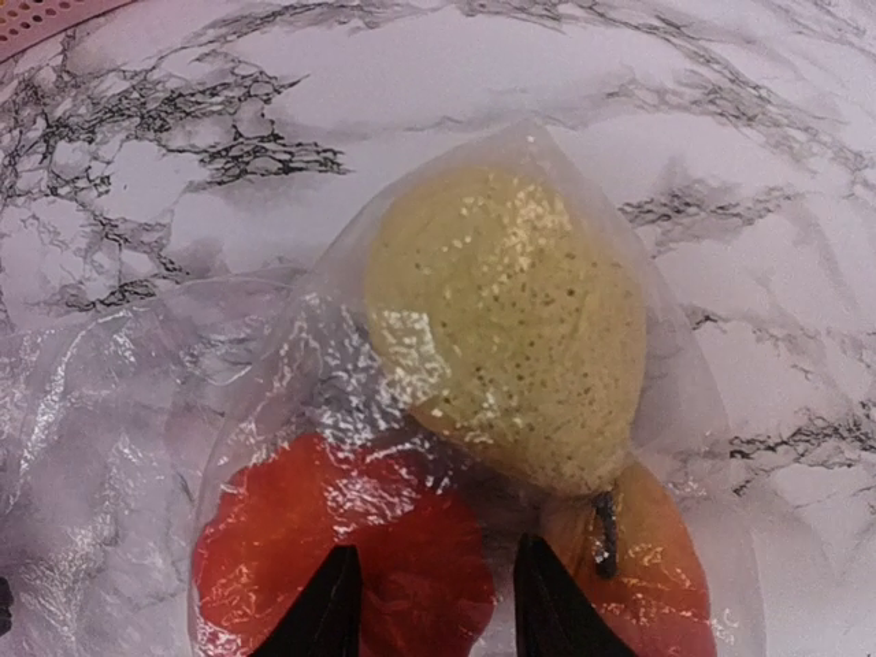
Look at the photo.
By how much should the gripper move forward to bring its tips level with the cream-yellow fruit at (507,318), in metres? 0.031
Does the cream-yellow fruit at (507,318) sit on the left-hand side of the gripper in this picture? nope
